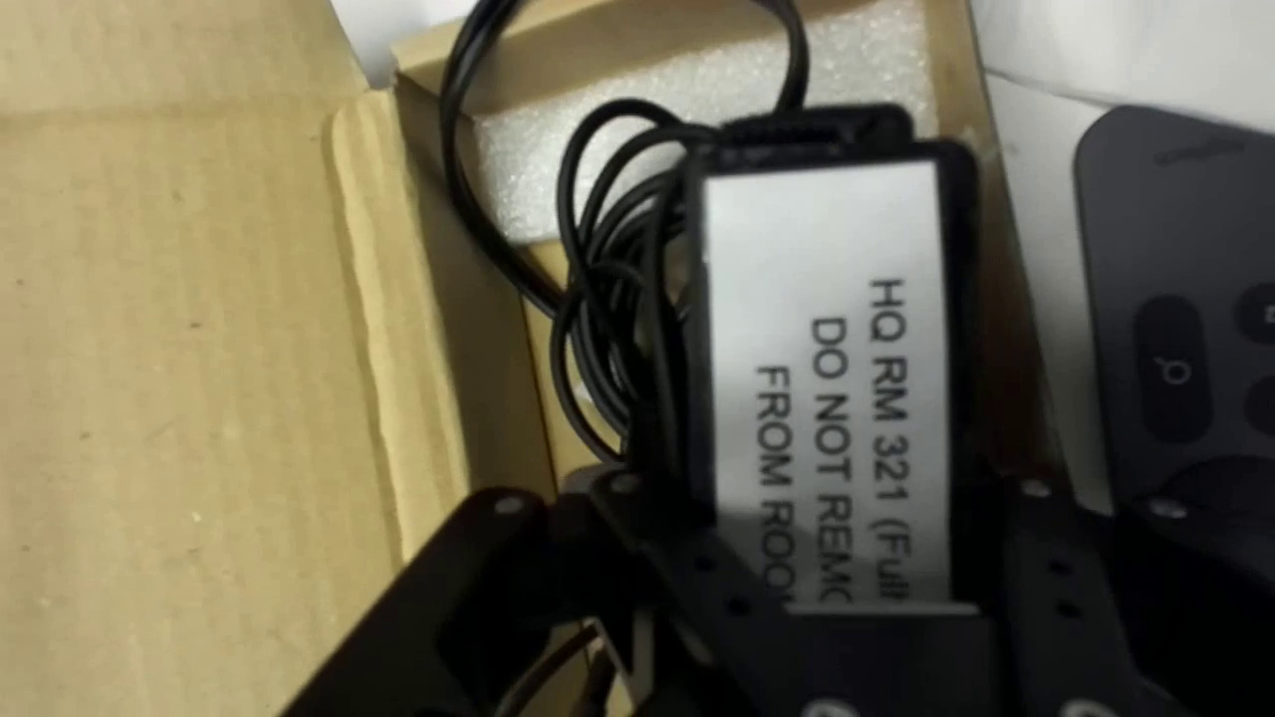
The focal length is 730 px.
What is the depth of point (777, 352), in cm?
11.4
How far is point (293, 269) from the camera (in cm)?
15.5
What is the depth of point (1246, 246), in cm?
15.3
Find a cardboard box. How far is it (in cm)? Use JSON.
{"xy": [272, 345], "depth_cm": 15.4}
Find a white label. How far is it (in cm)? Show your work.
Pixel: (821, 235)
Endpoints: (714, 395), (947, 383)
Size in the image = √((947 − 714)² + (395 − 383)²) = 233 px
Physical size ≈ 3.5 cm
Depth = focal length × physical size ÷ size in the image = 730 × 3.5 ÷ 233 = 11.0 cm
